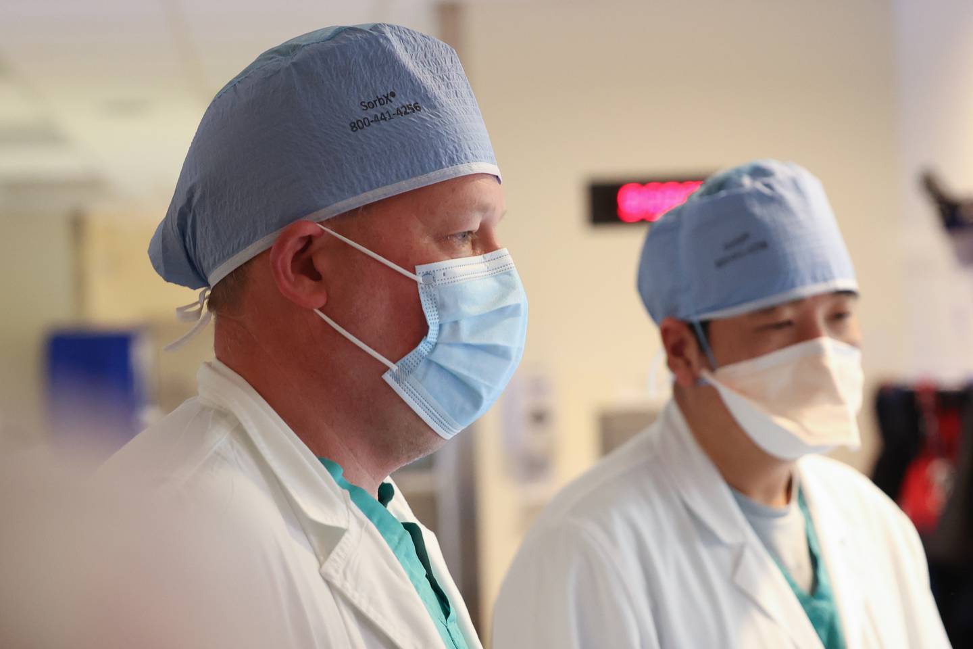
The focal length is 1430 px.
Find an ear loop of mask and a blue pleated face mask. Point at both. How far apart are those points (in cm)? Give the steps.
Ear loop of mask: pixel (342, 328), depth ≈ 93.4 cm
Blue pleated face mask: pixel (457, 337), depth ≈ 97.4 cm
Gap across the image ≈ 7.5 cm
Depth gap = 97.4 - 93.4 = 4.0 cm
Total distance = sqrt(gap across the image^2 + depth gap^2) = sqrt(7.5^2 + 4.0^2) = 8.5 cm
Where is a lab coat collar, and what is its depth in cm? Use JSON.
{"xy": [282, 456], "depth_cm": 90.8}
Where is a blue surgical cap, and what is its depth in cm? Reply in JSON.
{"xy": [318, 144], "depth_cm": 94.6}
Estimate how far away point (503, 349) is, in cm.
100.9
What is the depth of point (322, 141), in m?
0.947
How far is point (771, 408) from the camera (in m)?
1.332
